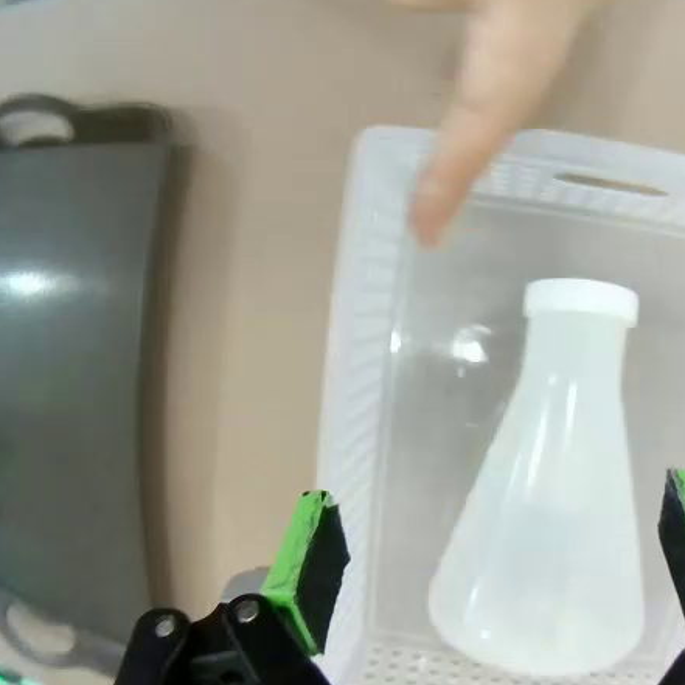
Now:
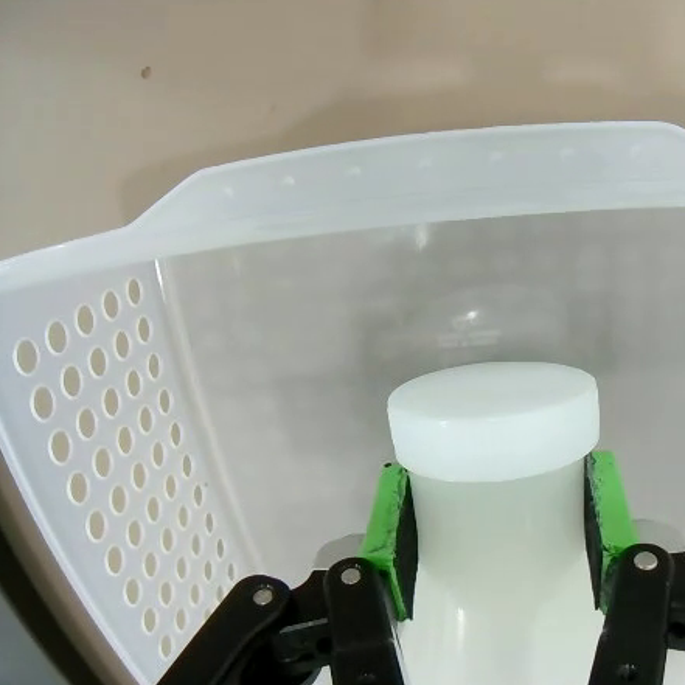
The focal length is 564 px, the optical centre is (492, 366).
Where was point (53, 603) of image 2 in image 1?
[157, 451]
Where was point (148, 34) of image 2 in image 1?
[444, 78]
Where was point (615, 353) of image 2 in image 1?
[657, 319]
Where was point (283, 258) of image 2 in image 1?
[491, 220]
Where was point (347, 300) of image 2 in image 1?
[520, 252]
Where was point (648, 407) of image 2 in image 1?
[671, 358]
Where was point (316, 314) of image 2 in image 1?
[499, 255]
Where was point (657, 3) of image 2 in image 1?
out of view
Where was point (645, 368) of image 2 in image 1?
[672, 332]
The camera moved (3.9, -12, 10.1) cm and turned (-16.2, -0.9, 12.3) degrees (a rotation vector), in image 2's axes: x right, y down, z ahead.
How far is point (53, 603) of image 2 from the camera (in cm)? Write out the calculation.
In image 1: (157, 451)
Lens distortion: too large to triangulate
Depth by eye: about 21.7 cm
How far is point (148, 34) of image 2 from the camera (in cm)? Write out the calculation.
In image 1: (444, 78)
Lens distortion: too large to triangulate
Depth by eye: about 12.3 cm
